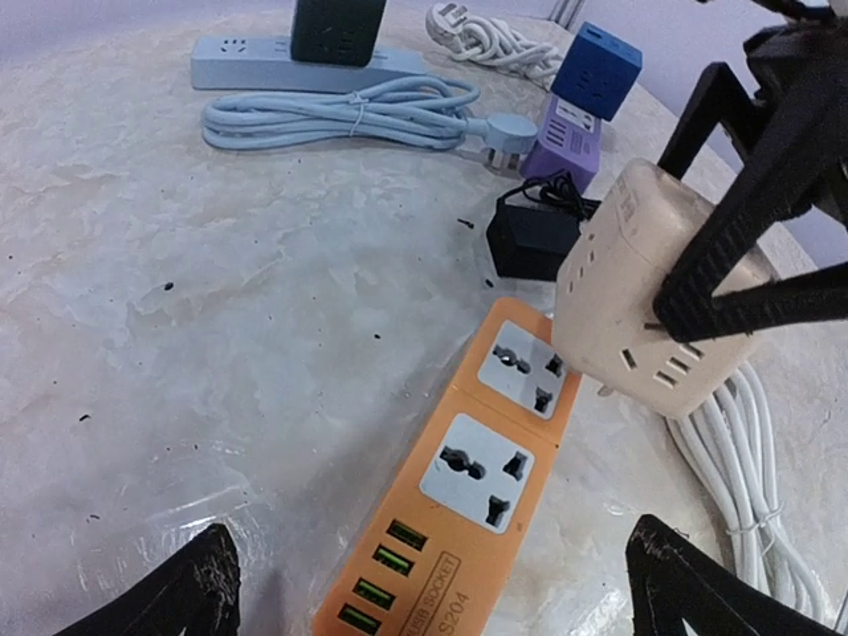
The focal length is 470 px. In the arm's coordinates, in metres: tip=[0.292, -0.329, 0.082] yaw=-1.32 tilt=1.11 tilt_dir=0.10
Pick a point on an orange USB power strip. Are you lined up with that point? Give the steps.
Orange USB power strip: pixel (431, 562)
Where the gripper would land if lowered straight down: (389, 568)
Error right in the image ≈ 0.014 m
Error up in the image ≈ 0.003 m
Image right, in the arm's axes = (cos(yaw), sin(yaw)) = (cos(-1.32), sin(-1.32)) = (0.248, -0.969)
Image up, in the arm's axes = (-sin(yaw), cos(yaw)) = (0.969, 0.248)
Move = error right · image right + error up · image up = 0.014 · (0.248, -0.969) + 0.003 · (0.969, 0.248) = (0.006, -0.013) m
Goal = tip + move = (0.292, -0.329) + (0.006, -0.013) = (0.298, -0.342) m
Length of the move = √(0.006² + (-0.013)²) = 0.014 m
Lined up (within 0.02 m)? 0.014 < 0.02, so yes
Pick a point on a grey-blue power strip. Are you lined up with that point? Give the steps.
Grey-blue power strip: pixel (228, 62)
Where the gripper would land if lowered straight down: (389, 568)
Error right in the image ≈ -0.125 m
Error up in the image ≈ 0.286 m
Image right, in the arm's axes = (cos(yaw), sin(yaw)) = (cos(-1.32), sin(-1.32)) = (0.248, -0.969)
Image up, in the arm's axes = (-sin(yaw), cos(yaw)) = (0.969, 0.248)
Move = error right · image right + error up · image up = -0.125 · (0.248, -0.969) + 0.286 · (0.969, 0.248) = (0.246, 0.192) m
Goal = tip + move = (0.292, -0.329) + (0.246, 0.192) = (0.538, -0.137) m
Length of the move = √(0.246² + 0.192²) = 0.312 m
Lined up (within 0.02 m)? 0.312 ≥ 0.02, so no
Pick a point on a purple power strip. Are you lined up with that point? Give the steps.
Purple power strip: pixel (566, 146)
Where the gripper would land if lowered straight down: (389, 568)
Error right in the image ≈ 0.115 m
Error up in the image ≈ 0.260 m
Image right, in the arm's axes = (cos(yaw), sin(yaw)) = (cos(-1.32), sin(-1.32)) = (0.248, -0.969)
Image up, in the arm's axes = (-sin(yaw), cos(yaw)) = (0.969, 0.248)
Move = error right · image right + error up · image up = 0.115 · (0.248, -0.969) + 0.260 · (0.969, 0.248) = (0.280, -0.047) m
Goal = tip + move = (0.292, -0.329) + (0.280, -0.047) = (0.572, -0.376) m
Length of the move = √(0.280² + (-0.047)²) = 0.284 m
Lined up (within 0.02 m)? 0.284 ≥ 0.02, so no
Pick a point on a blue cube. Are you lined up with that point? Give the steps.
Blue cube: pixel (599, 72)
Where the gripper would land if lowered straight down: (389, 568)
Error right in the image ≈ 0.147 m
Error up in the image ≈ 0.334 m
Image right, in the arm's axes = (cos(yaw), sin(yaw)) = (cos(-1.32), sin(-1.32)) = (0.248, -0.969)
Image up, in the arm's axes = (-sin(yaw), cos(yaw)) = (0.969, 0.248)
Move = error right · image right + error up · image up = 0.147 · (0.248, -0.969) + 0.334 · (0.969, 0.248) = (0.360, -0.060) m
Goal = tip + move = (0.292, -0.329) + (0.360, -0.060) = (0.652, -0.389) m
Length of the move = √(0.360² + (-0.060)²) = 0.365 m
Lined up (within 0.02 m)? 0.365 ≥ 0.02, so no
